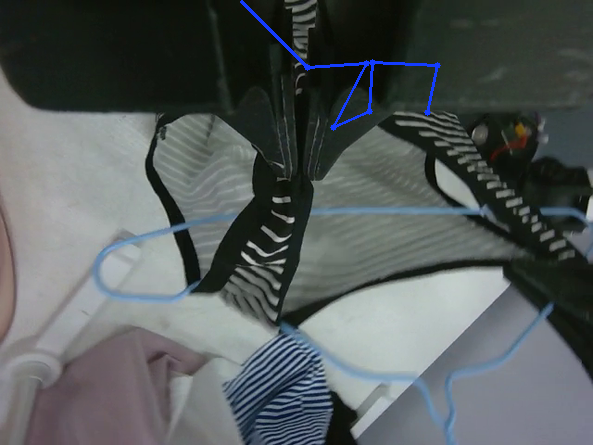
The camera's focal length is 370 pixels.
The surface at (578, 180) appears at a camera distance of 44.0 cm.
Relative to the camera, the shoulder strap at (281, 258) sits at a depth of 16.2 cm.
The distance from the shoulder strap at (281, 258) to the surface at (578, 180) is 45.2 cm.
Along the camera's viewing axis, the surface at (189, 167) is 28.7 cm out.
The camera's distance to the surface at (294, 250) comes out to 16.0 cm.
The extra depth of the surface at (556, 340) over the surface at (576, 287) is 38.1 cm.
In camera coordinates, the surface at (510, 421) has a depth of 60.8 cm.
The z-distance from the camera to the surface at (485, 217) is 29.8 cm.
